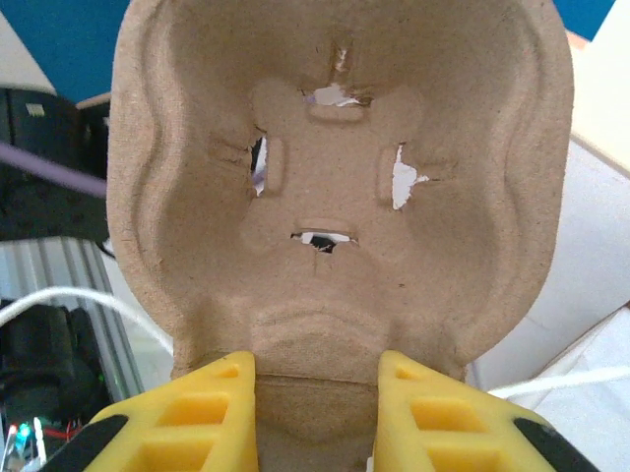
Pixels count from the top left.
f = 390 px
> which of the tan moulded-pulp cup carrier at (x=335, y=167) and pixel (x=264, y=397) does the camera see from farther away
The tan moulded-pulp cup carrier at (x=335, y=167)
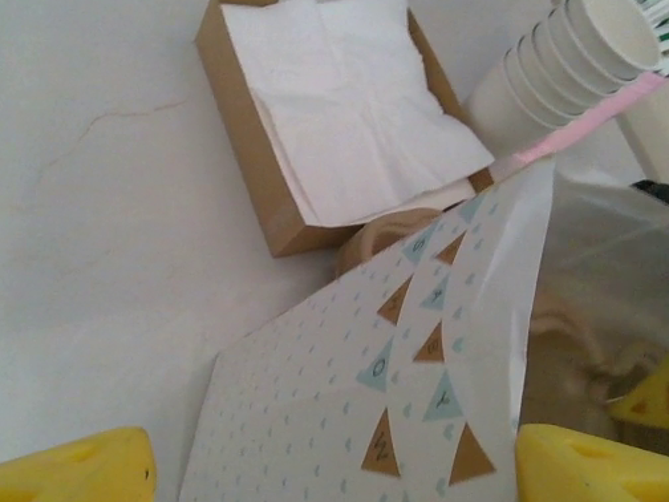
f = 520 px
> which of pixel (x=542, y=7) and pixel (x=657, y=21) does the camera see from farther away
Pixel (x=542, y=7)
